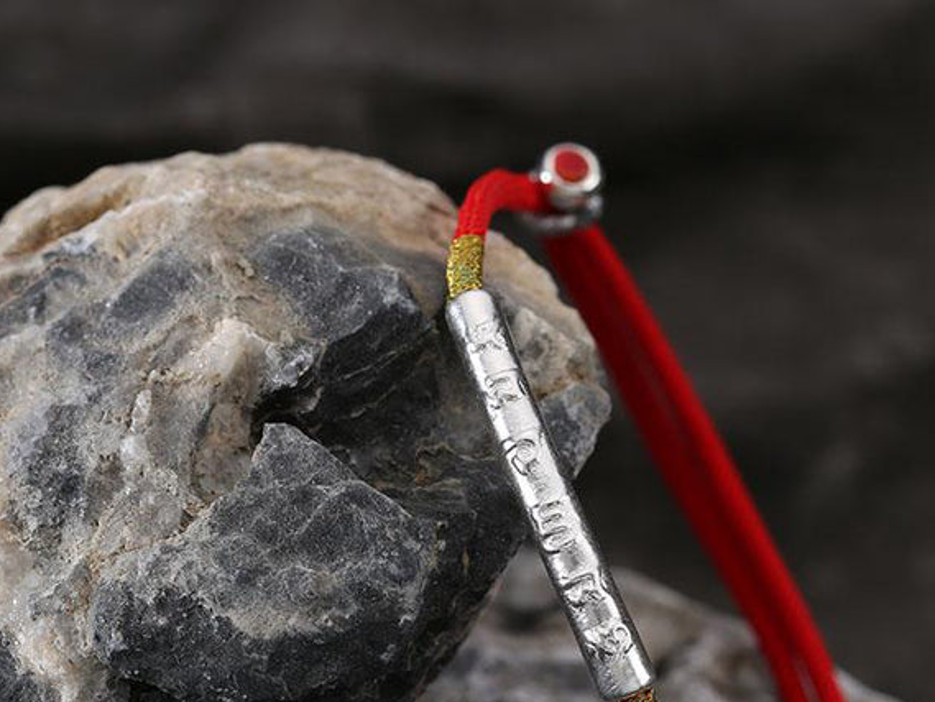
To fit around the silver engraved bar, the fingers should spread 0.4 cm.
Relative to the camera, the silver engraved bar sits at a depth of 17.5 cm.
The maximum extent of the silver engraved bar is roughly 3.2 cm.
